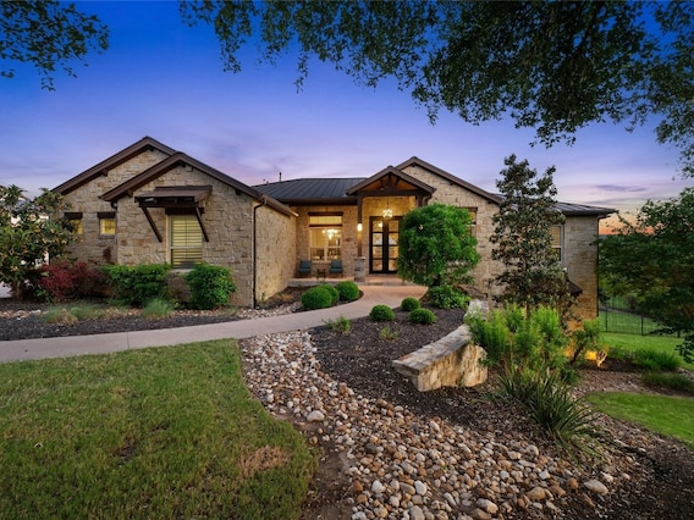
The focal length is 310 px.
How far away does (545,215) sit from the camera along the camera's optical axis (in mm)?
8394

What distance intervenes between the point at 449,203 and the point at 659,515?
12140 mm

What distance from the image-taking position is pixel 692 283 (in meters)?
8.77

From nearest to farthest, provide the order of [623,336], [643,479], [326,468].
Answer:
[326,468] < [643,479] < [623,336]

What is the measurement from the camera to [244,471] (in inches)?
91.0

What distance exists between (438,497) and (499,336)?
8.33 feet

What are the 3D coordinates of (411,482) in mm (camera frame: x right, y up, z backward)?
(500, -1748, -2439)

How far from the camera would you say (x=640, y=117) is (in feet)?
12.6

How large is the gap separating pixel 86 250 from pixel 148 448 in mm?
13313

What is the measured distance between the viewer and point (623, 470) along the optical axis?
3105 millimetres

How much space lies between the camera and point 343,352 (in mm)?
5090

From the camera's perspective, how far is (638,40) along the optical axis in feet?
9.99

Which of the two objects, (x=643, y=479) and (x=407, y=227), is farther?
(x=407, y=227)

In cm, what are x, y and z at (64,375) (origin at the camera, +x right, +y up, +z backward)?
(-366, -149, -393)

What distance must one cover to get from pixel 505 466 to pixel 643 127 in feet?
14.3

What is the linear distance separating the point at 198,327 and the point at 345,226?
9230mm

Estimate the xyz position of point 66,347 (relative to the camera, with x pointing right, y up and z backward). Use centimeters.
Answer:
(-469, -146, -507)

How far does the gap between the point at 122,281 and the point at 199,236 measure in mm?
2491

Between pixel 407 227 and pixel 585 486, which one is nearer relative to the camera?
pixel 585 486

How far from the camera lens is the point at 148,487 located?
2.09m

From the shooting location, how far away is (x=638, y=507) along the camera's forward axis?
2566mm

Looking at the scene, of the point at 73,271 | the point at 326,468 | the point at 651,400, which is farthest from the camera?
the point at 73,271

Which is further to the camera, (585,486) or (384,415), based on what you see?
(384,415)
